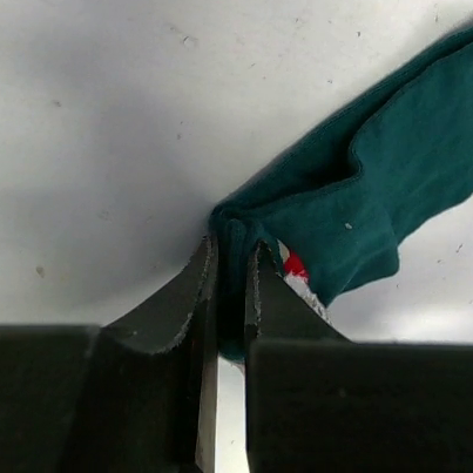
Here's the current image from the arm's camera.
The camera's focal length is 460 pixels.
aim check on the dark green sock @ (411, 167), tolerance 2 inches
no

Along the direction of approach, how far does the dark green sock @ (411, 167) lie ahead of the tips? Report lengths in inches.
1.9 inches

